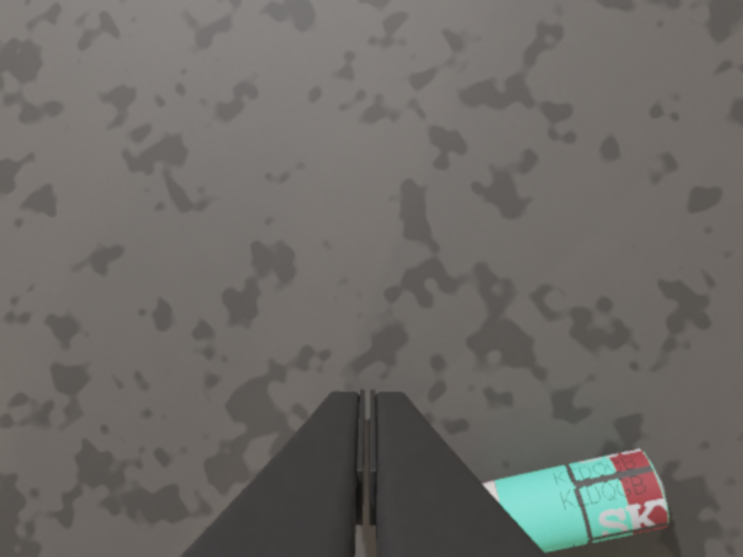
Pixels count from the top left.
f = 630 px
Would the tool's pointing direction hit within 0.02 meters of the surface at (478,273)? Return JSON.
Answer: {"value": false}
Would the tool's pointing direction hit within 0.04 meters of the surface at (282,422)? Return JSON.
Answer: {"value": true}
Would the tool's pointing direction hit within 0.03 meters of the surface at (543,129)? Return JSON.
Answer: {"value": false}
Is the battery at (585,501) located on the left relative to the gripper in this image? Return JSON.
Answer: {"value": false}
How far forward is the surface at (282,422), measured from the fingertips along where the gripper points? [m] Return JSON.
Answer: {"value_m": 0.007}
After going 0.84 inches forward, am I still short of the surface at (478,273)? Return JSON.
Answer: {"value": false}
